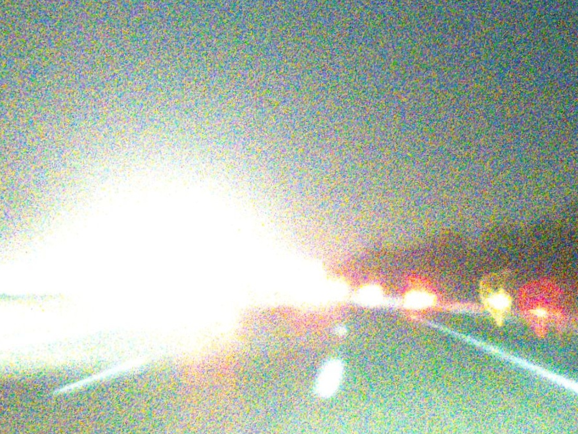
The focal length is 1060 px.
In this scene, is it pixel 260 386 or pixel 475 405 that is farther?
pixel 260 386

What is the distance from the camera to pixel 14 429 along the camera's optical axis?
11.5m

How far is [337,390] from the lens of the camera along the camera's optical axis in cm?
1559

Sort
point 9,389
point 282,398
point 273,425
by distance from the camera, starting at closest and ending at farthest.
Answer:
point 273,425 < point 282,398 < point 9,389

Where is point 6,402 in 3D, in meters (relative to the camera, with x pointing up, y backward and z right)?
(-2.24, -13.88, -3.55)

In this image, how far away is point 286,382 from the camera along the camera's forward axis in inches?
648

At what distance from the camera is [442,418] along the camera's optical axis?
1196 centimetres

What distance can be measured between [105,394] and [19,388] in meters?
1.13

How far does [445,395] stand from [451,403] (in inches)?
47.1

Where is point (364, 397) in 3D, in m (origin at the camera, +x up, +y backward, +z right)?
(-2.33, -14.24, 1.01)

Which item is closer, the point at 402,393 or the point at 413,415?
the point at 413,415

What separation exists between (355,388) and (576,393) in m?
3.26

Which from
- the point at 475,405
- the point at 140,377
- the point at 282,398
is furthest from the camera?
the point at 140,377

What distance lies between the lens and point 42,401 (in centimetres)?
1405

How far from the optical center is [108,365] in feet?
62.6

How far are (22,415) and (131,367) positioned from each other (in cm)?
711

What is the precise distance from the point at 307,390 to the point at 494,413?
3782mm

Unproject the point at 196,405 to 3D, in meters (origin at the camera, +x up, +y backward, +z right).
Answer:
(-2.30, -13.78, -1.17)

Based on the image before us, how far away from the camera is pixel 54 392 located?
49.6 ft

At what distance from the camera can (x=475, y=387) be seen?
15.8 meters

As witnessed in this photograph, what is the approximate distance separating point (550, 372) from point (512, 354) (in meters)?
4.91

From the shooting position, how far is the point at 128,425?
38.2 ft
